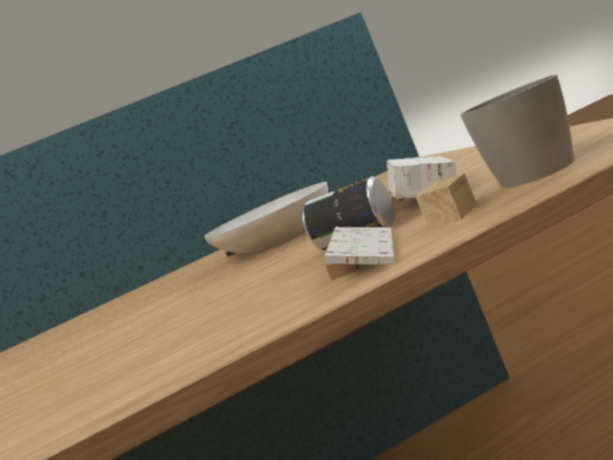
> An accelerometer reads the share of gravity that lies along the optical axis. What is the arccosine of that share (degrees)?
82
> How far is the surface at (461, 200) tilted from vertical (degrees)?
0
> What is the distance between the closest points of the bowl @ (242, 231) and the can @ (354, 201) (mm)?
148
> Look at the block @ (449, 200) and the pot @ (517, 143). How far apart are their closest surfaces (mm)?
42
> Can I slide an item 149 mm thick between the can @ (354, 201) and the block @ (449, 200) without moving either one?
No.
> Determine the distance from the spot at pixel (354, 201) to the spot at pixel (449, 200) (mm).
143
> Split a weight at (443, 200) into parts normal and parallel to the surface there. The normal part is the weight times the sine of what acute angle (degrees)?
0
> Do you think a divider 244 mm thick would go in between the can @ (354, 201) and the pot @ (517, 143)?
No.
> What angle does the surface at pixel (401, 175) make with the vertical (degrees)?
0
